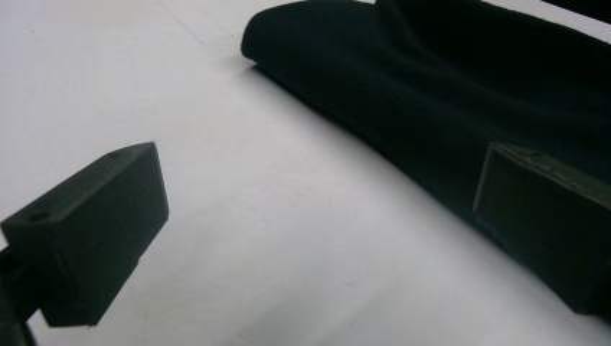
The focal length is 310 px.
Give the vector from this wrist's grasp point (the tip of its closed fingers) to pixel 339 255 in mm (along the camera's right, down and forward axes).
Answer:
(11, 43, 37)

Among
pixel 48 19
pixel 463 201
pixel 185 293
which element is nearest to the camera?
pixel 185 293

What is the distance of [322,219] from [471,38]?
0.207 meters

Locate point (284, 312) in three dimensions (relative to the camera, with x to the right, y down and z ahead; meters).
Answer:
(-0.009, 0.056, 0.126)

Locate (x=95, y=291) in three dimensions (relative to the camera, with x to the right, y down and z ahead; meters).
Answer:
(-0.041, 0.023, 0.061)

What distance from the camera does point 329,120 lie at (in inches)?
8.46

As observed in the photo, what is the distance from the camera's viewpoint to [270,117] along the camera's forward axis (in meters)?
0.208

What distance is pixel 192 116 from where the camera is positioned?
20.0 centimetres

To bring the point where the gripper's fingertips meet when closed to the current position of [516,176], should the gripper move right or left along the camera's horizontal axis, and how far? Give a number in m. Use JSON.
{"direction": "right", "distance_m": 0.043}

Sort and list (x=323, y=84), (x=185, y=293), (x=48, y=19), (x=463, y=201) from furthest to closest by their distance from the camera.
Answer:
(x=48, y=19), (x=323, y=84), (x=463, y=201), (x=185, y=293)

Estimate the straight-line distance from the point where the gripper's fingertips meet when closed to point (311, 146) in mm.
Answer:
87

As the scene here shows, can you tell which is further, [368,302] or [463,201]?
[463,201]

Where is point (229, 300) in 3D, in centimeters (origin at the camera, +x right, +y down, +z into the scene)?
(-3.1, 5.2, 12.7)

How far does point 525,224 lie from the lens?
69mm

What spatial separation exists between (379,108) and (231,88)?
0.107m

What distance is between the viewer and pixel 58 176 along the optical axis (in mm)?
158

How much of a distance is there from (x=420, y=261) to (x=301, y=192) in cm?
6.8

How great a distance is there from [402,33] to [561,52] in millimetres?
115

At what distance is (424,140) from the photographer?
0.175m

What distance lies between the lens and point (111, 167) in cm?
7.2

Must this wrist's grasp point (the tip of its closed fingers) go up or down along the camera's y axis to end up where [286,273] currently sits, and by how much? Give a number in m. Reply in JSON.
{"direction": "down", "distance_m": 0.048}

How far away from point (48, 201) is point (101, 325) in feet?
0.268

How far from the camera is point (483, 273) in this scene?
0.490 feet

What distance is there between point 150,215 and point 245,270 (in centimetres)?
6.5

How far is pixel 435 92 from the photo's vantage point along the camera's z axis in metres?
0.213

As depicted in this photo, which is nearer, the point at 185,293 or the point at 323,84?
the point at 185,293

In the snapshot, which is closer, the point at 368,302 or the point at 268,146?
the point at 368,302
